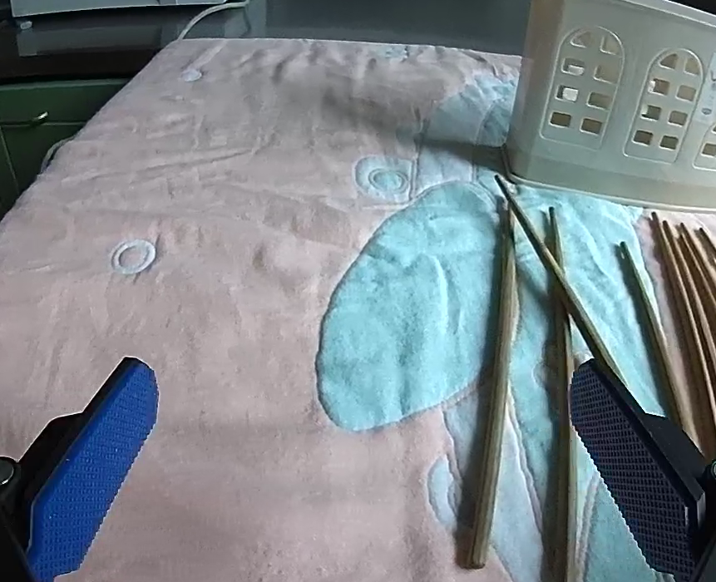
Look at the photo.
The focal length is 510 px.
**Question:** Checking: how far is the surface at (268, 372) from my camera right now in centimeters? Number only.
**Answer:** 22.4

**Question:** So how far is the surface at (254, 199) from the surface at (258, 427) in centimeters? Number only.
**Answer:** 15.9

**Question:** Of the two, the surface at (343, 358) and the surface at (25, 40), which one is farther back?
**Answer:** surface at (25, 40)

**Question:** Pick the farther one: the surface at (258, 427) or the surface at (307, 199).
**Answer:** surface at (307, 199)

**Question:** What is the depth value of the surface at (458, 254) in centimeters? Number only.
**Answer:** 28.9

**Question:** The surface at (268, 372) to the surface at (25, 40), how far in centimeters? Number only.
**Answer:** 77.3

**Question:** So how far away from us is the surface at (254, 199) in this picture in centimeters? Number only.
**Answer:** 31.2

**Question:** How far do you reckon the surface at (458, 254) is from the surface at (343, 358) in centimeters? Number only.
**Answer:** 10.0

